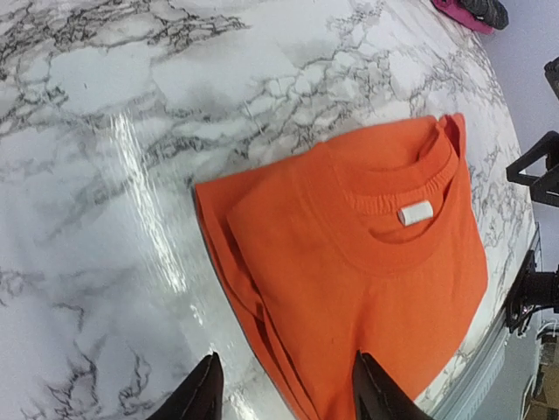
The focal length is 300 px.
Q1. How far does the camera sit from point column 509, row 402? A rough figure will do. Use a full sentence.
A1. From the lens, point column 509, row 402 is about 16 inches away.

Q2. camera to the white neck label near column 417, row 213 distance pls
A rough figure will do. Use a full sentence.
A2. The z-distance from the camera to the white neck label near column 417, row 213 is 7 inches.

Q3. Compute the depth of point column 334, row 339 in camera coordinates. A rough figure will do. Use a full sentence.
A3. The depth of point column 334, row 339 is 6 inches.

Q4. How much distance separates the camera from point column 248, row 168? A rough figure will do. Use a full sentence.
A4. From the viewpoint of this photo, point column 248, row 168 is 6 inches away.

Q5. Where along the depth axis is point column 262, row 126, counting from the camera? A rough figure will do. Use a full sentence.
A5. From the lens, point column 262, row 126 is about 7 inches away.

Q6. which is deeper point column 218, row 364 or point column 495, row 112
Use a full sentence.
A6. Between point column 218, row 364 and point column 495, row 112, the greater distance from the camera belongs to point column 495, row 112.

